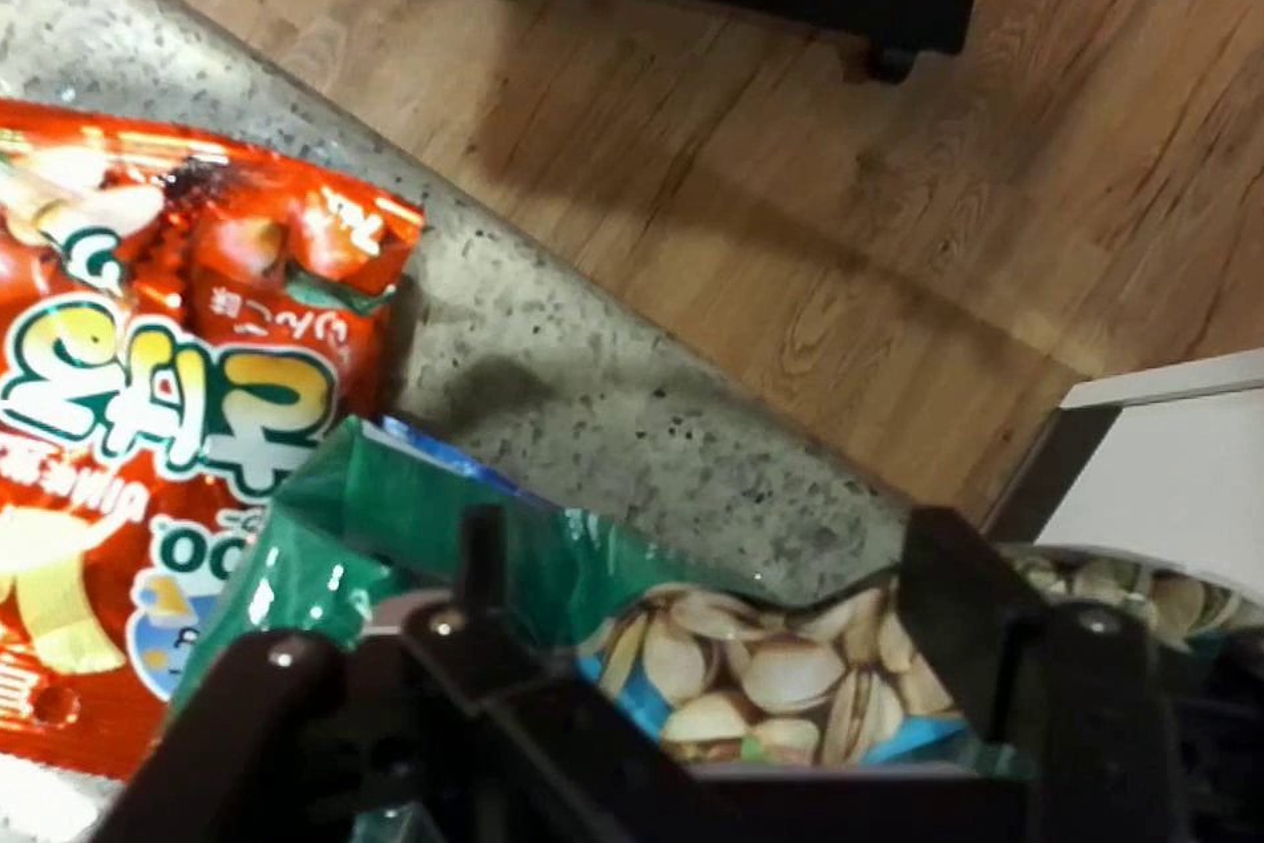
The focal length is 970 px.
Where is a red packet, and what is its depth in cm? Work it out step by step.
Location: (76, 424)
Edge pixels: (26, 761), (190, 129)
Span in the image = √((190 - 26)² + (761 - 129)²) = 653 px
Physical span ≈ 14.0 cm
Depth = focal length · physical span / span in the image = 970 · 14.0 / 653 = 20.8 cm
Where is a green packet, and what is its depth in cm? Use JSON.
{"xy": [783, 670], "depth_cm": 17.2}
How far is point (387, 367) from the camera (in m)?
0.224
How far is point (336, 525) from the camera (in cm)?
17.4
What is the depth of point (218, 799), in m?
0.090
